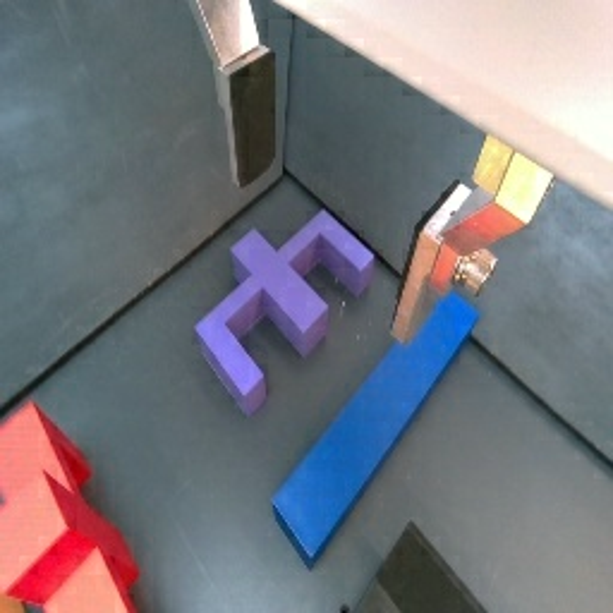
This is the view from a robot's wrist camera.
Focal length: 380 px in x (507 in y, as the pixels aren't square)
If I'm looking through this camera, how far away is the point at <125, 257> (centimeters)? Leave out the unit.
35.0
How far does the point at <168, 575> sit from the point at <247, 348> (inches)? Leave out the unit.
5.7
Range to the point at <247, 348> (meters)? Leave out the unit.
0.338
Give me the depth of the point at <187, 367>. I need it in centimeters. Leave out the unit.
33.0
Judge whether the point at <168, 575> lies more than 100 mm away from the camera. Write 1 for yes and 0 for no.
1
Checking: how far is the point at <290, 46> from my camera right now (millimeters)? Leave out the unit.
386
